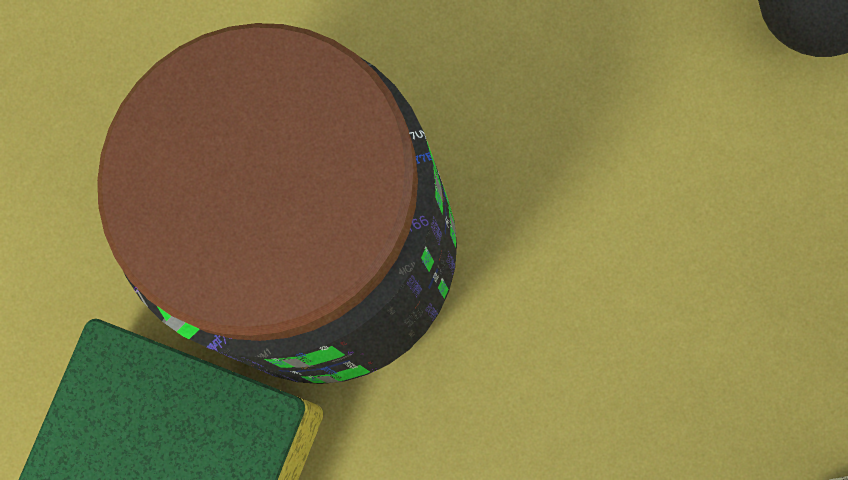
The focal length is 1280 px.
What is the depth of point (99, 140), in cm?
44.6
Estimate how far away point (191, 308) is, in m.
0.321
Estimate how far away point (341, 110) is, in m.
0.327
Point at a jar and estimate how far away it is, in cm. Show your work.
Location: (278, 204)
Edges: (214, 350), (350, 51)
Size in the image = sqrt((350 - 214)^2 + (350 - 51)^2) = 328 px
Actual size: about 8.6 cm
Distance from the camera = focal length * actual size / size in the image = 1280 * 8.6 / 328 = 33.6 cm
